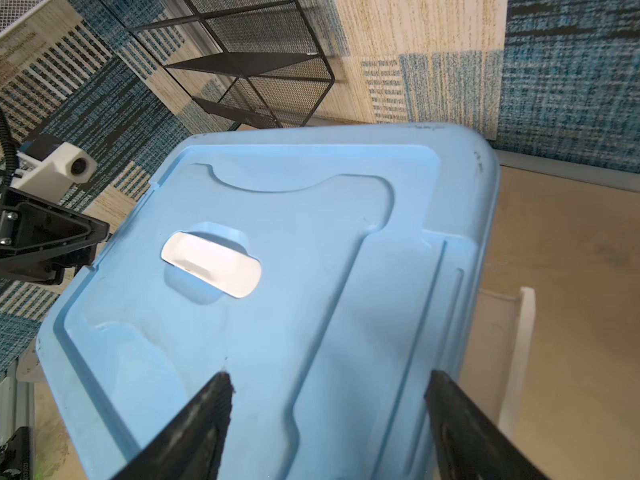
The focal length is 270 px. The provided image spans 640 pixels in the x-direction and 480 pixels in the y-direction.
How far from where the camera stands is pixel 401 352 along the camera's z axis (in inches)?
4.50

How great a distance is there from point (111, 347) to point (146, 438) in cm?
8.5

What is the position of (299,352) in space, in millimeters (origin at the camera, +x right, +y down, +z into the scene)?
(-10, 53, 137)

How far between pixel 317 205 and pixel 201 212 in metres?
0.119

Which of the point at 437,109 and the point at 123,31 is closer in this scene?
the point at 437,109

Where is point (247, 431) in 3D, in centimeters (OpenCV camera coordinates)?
(-3.4, 8.5, 13.0)

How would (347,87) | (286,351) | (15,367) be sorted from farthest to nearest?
1. (15,367)
2. (347,87)
3. (286,351)

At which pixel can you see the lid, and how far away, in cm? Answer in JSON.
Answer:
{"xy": [282, 332], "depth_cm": 14.7}

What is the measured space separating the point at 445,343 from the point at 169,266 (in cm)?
21.0

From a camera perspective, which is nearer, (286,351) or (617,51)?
(286,351)

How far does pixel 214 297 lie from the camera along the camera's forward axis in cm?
18.4

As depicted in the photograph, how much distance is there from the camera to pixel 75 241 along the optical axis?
252 mm

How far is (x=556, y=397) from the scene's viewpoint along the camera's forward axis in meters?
0.207

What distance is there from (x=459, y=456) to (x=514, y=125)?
0.369 metres

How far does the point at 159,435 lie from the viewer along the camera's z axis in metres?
0.069

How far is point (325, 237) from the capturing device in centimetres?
16.3

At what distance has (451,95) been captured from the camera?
347 millimetres

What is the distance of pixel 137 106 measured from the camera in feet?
2.021
